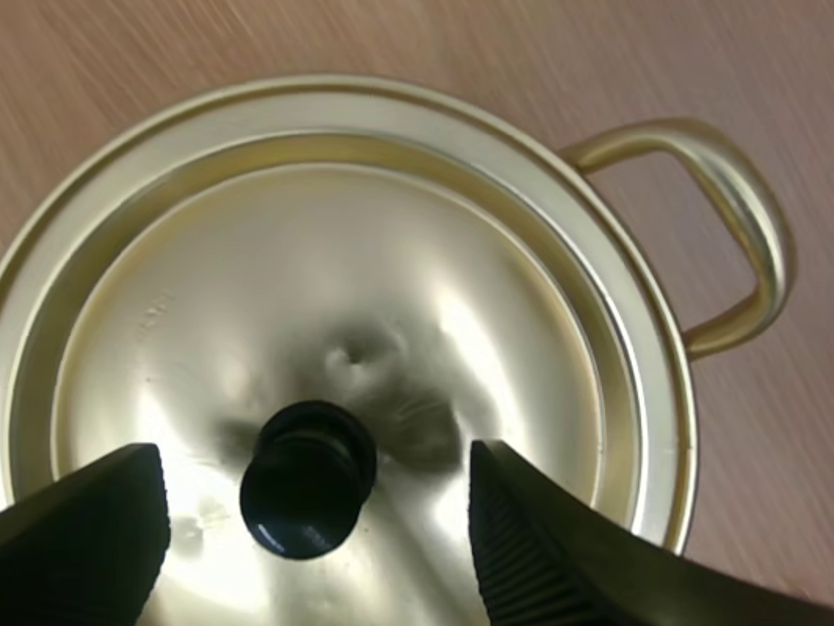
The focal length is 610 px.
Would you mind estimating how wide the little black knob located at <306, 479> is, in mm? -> around 23mm
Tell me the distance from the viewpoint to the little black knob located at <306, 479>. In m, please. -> around 0.114m
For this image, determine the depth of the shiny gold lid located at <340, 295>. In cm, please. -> around 14.3cm
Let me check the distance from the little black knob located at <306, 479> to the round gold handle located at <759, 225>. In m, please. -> around 0.097m
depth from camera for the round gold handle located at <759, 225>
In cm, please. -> around 11.2cm
